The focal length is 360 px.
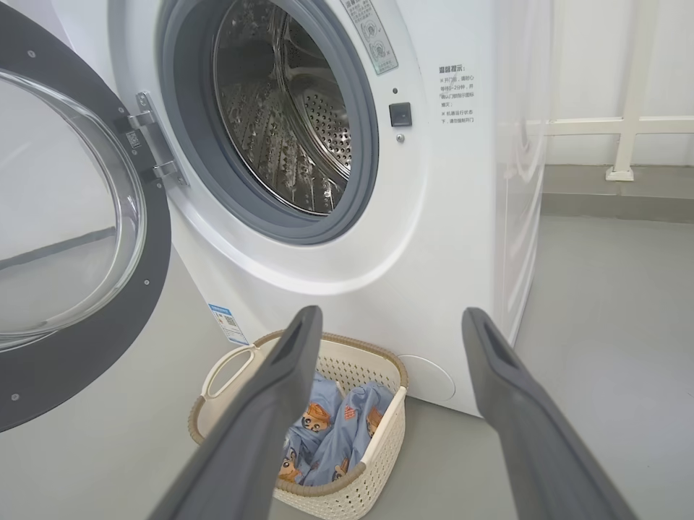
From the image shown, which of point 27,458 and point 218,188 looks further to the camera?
point 27,458

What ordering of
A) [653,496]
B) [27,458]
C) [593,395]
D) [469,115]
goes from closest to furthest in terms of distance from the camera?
[469,115] → [653,496] → [593,395] → [27,458]

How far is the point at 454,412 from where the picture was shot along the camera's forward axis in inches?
22.15

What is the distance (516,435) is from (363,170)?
1.251 feet

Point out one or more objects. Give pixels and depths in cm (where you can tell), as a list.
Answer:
- white railing (634,131): 93.1 cm
- basket (382,440): 41.1 cm
- swung-out door (28,217)

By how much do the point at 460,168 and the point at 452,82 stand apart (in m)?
0.07

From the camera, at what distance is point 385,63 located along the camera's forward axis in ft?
1.15

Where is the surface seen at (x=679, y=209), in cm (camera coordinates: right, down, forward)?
(88.3, -13.8, 86.1)

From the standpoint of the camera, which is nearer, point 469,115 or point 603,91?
point 469,115

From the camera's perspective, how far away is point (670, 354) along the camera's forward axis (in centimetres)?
55.4

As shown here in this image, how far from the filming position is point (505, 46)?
29.2cm

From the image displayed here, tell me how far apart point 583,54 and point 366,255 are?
3.150ft

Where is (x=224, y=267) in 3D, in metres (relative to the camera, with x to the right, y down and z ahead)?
(-0.218, 0.014, 0.662)

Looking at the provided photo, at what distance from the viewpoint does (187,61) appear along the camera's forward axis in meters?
0.51

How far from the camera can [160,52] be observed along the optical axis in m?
0.49

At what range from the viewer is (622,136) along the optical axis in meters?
0.95

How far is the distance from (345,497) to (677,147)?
51.92 inches

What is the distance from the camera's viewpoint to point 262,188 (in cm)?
63.2
